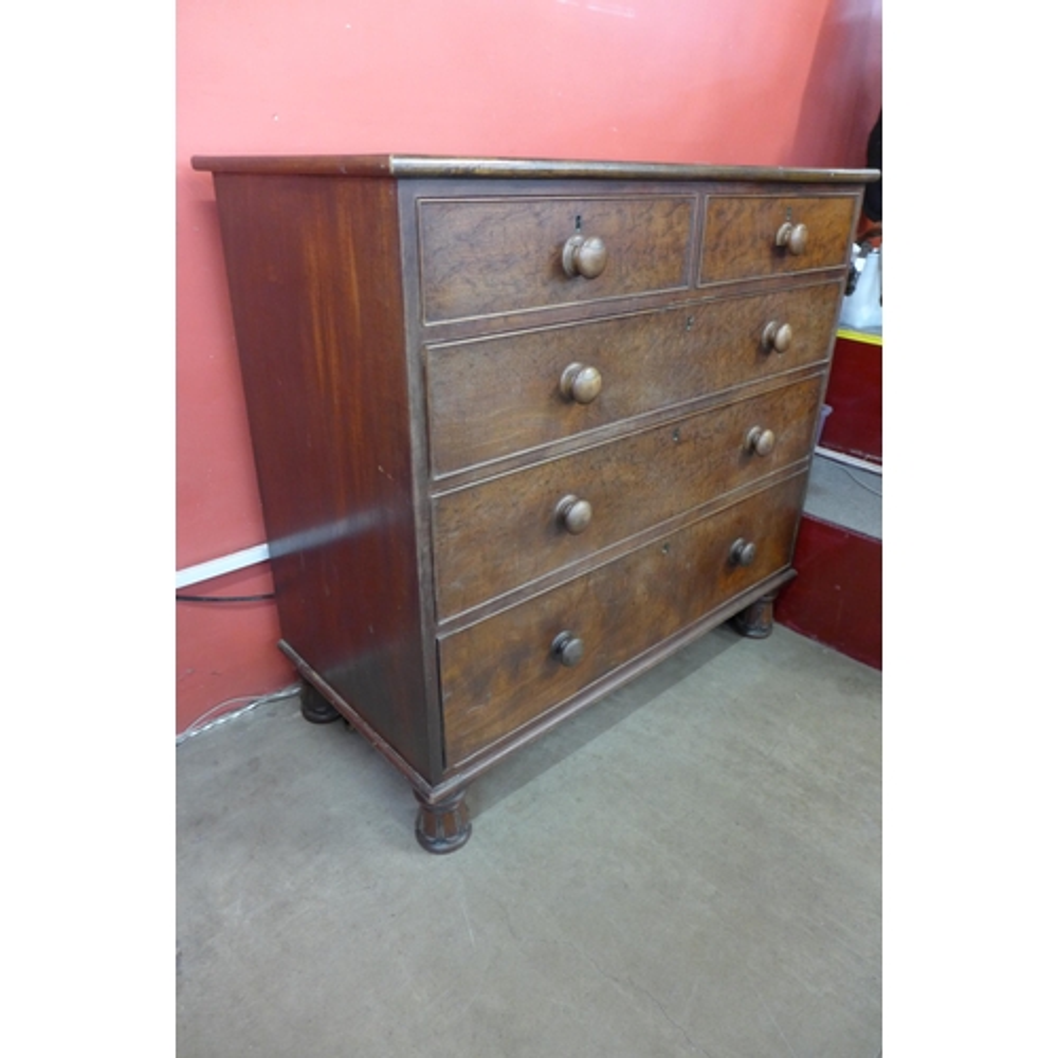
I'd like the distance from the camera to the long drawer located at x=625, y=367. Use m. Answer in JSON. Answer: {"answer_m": 1.66}
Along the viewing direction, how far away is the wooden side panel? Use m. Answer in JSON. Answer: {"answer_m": 1.59}
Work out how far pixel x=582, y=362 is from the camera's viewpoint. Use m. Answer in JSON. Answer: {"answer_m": 1.58}
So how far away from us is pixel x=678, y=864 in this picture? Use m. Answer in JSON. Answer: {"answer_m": 1.79}
